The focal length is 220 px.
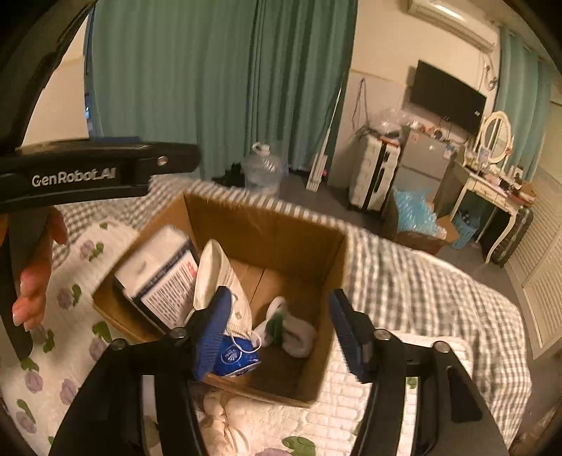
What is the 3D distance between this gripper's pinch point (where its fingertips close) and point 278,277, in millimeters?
182

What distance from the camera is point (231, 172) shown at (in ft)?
6.264

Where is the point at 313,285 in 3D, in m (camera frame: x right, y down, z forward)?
(0.048, 0.072, 0.304)

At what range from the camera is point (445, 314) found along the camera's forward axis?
26.5 centimetres

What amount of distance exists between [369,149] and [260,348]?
1524mm

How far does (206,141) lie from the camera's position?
152.2 cm

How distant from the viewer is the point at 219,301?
0.102m

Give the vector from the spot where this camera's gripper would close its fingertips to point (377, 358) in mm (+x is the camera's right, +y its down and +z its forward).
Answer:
(35, 10, -63)

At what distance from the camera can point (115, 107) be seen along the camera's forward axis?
27.13 inches

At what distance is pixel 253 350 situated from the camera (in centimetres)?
21.0

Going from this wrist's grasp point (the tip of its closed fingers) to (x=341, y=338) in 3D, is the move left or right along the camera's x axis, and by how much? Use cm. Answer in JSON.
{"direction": "right", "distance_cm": 2.8}

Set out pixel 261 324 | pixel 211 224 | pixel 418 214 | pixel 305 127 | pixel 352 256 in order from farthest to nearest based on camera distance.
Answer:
pixel 305 127, pixel 418 214, pixel 352 256, pixel 211 224, pixel 261 324

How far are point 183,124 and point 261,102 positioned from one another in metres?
0.934

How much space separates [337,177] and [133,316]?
2.070 metres

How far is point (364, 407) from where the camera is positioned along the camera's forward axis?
0.180 m

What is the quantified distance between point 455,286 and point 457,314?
0.084 m

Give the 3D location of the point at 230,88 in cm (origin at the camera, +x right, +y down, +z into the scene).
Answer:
(-42.1, -124.3, 149.6)

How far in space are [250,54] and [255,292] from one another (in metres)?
2.136

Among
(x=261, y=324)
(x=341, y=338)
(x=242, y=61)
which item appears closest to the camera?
(x=341, y=338)

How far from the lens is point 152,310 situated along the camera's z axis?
16.3 cm

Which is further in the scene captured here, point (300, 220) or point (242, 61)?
point (242, 61)

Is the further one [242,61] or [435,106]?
[242,61]

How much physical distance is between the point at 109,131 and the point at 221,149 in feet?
3.640

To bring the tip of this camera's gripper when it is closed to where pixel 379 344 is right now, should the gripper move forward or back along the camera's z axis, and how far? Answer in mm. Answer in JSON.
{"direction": "back", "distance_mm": 59}

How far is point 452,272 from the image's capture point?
1.197 ft

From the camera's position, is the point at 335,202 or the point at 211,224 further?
the point at 335,202

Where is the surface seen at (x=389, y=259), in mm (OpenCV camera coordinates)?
(200, 45, 360)
